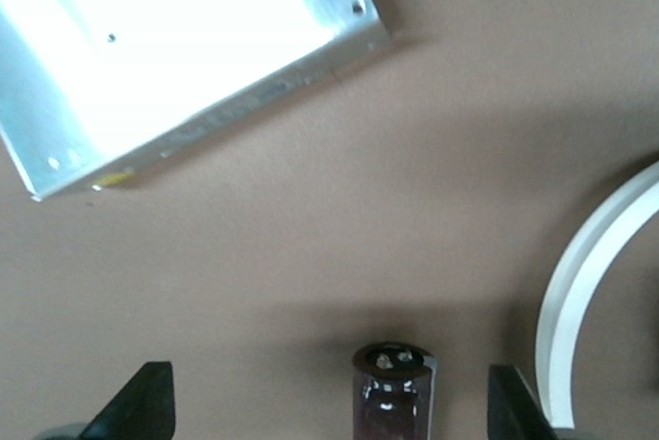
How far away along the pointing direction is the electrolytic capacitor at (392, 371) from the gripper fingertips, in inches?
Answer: 0.7 in
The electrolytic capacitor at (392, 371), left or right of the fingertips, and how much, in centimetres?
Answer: right by 2.0 cm
